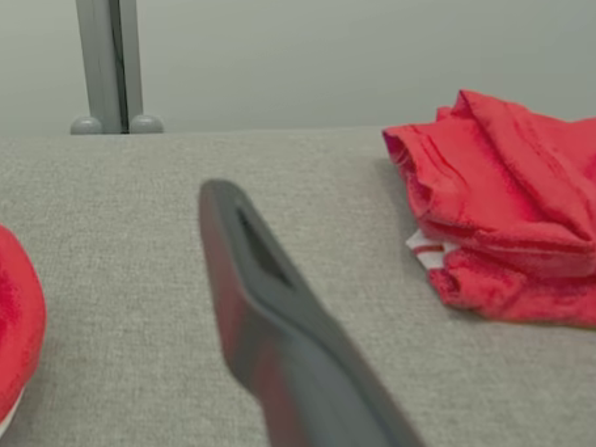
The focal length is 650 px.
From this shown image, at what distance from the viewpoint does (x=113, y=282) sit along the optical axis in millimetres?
289

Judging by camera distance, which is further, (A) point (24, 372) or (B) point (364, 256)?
(B) point (364, 256)

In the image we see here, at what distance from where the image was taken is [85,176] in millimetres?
373

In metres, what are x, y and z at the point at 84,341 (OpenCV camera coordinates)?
(-0.086, 0.050, 0.257)

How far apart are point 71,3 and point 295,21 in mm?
236

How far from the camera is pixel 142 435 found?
0.748 feet

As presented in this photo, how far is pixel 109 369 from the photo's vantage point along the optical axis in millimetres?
248

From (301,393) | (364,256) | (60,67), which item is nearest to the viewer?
(301,393)

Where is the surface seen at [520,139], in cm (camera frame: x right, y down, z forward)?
(10.7, -4.4, 36.9)

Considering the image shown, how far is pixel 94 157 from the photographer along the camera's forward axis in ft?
1.312

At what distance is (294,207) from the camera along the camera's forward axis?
1.171ft

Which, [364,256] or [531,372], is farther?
[364,256]

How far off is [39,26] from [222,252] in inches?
25.26

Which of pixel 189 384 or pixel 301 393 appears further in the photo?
pixel 189 384

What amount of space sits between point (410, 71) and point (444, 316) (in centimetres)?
47.5

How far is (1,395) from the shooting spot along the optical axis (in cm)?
19.0

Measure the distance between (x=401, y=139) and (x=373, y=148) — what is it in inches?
2.66

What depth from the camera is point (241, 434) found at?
235 millimetres

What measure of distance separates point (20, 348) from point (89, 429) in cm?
4.2

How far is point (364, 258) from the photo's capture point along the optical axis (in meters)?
0.324

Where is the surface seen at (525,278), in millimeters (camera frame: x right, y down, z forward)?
(85, 20, 294)

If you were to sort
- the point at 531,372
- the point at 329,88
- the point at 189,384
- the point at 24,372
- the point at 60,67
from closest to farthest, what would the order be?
the point at 24,372
the point at 189,384
the point at 531,372
the point at 60,67
the point at 329,88

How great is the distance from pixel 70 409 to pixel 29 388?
0.019 m
